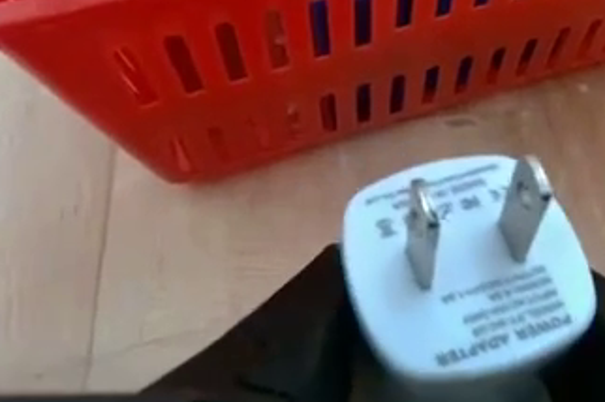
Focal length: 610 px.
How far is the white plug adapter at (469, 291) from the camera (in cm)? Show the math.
Actual size ≈ 2.9 cm
Edge pixels: (357, 322), (587, 259)
Apparent size = √((587 - 357)² + (322 - 259)²) = 238 px
Distance = focal length × actual size / apparent size = 610 × 2.9 / 238 = 7.4 cm
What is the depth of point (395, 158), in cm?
13.8
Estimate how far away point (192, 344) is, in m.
0.114
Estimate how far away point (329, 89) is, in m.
0.123
